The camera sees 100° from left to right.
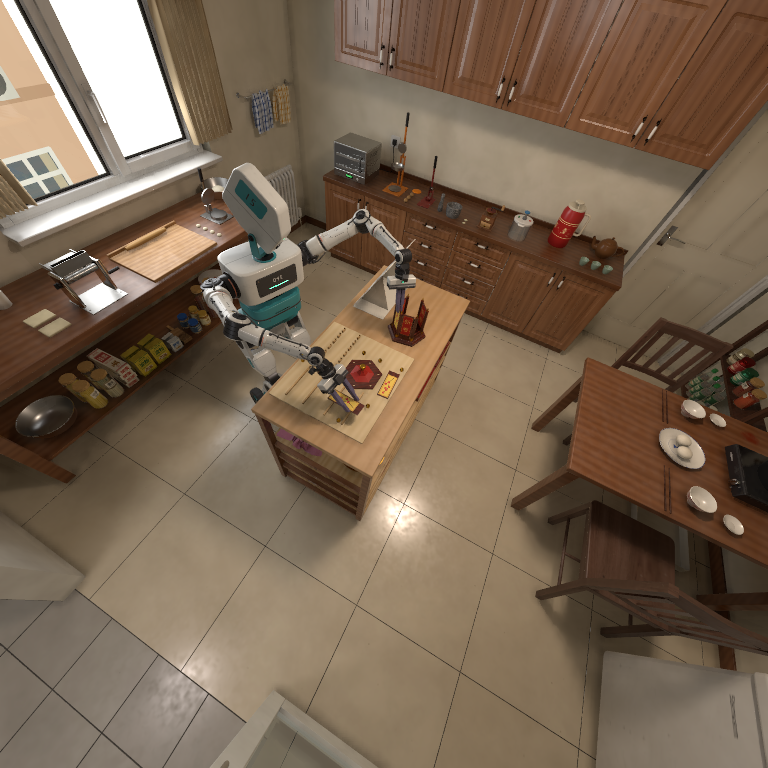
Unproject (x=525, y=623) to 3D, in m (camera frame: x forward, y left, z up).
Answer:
(1.761, -0.775, -1.311)

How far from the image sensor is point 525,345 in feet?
9.85

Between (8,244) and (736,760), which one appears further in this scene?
(8,244)

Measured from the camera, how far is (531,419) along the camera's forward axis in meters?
2.54

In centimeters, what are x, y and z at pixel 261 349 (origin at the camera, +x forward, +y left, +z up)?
(184.8, 70.4, 19.8)

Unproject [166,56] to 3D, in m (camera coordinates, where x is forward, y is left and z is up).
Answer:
(1.845, 1.247, 1.878)

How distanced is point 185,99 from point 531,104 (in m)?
2.16

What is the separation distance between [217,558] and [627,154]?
3.58 m

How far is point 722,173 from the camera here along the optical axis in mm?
2054

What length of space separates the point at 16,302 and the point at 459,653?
2903 millimetres

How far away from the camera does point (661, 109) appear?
1753 millimetres

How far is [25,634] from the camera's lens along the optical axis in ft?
4.97

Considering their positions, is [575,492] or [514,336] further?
[514,336]

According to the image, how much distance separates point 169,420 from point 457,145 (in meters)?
2.99

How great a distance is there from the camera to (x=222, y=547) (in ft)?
5.93

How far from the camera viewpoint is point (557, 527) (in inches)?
81.79

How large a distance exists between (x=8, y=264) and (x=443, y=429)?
2701mm

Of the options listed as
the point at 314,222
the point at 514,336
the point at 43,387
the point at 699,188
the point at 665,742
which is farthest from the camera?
the point at 314,222

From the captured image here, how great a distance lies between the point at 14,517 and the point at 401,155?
3.46 m

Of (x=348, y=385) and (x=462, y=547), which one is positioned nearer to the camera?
(x=348, y=385)

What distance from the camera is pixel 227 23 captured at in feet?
6.96

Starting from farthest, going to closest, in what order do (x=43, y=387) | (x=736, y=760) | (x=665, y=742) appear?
(x=43, y=387) → (x=665, y=742) → (x=736, y=760)

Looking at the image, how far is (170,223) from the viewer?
83.19 inches
